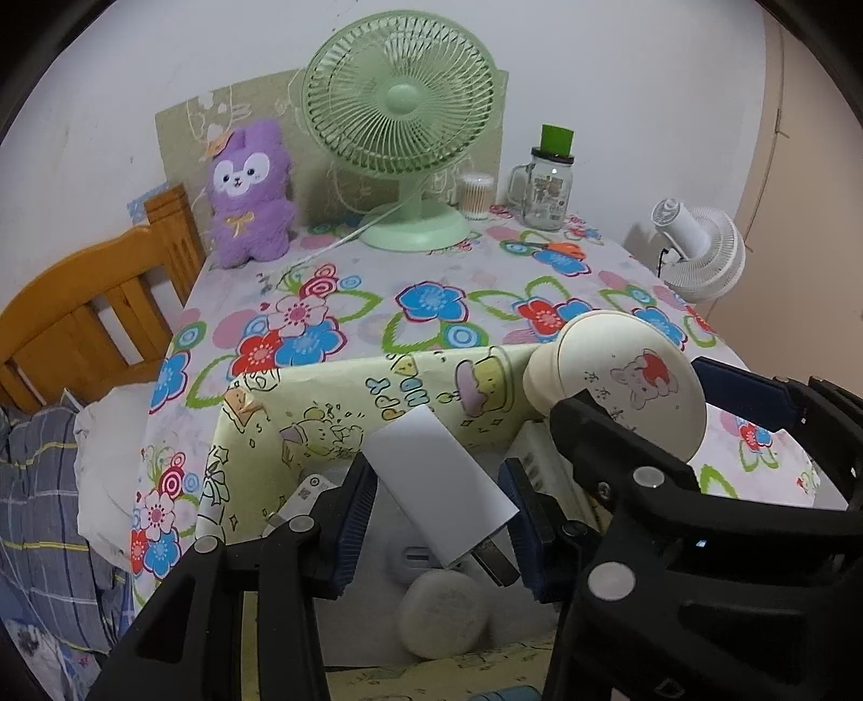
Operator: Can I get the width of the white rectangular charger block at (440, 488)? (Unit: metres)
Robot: 0.025 metres or so.
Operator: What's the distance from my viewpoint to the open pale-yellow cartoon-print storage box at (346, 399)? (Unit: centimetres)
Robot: That's 16.1 centimetres.
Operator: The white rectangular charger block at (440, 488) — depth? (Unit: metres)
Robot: Depth: 0.090 metres.
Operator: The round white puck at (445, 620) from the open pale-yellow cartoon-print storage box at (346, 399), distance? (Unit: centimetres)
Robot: About 12.5 centimetres, straight-line.
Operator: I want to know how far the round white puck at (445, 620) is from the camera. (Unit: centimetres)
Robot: Maybe 13.4 centimetres.
